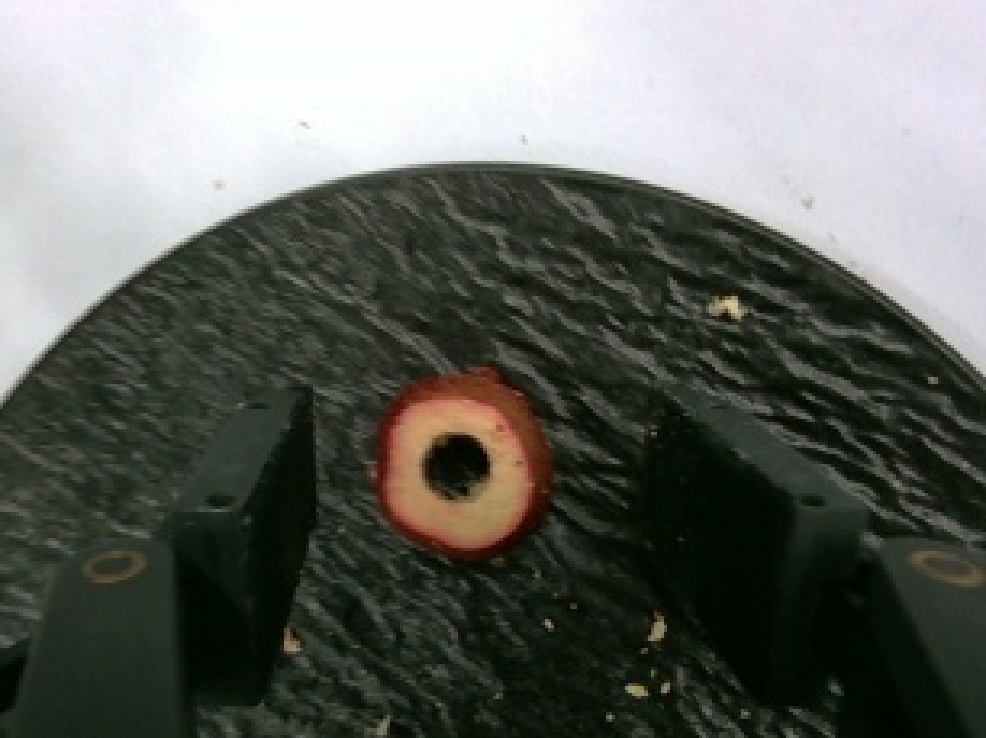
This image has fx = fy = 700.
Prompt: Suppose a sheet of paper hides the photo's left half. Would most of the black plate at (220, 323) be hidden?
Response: yes

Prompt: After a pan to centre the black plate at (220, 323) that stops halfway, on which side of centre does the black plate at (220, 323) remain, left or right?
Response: left

